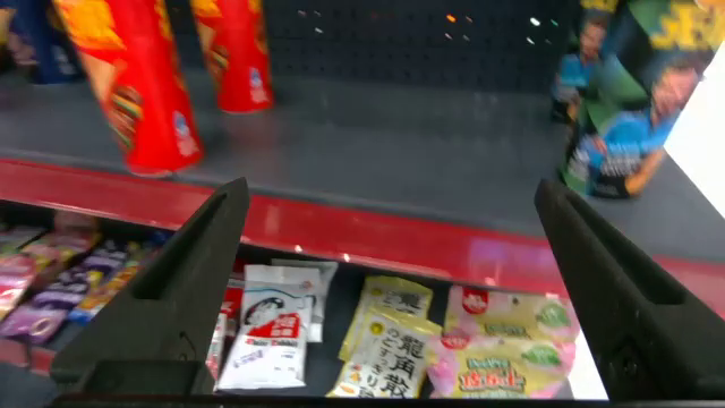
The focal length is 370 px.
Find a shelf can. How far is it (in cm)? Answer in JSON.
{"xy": [119, 28], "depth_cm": 24.8}
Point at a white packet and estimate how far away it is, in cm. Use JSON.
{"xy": [265, 362], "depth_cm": 62.0}
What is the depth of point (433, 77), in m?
0.514
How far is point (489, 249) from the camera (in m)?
0.268
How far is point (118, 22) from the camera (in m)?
0.246
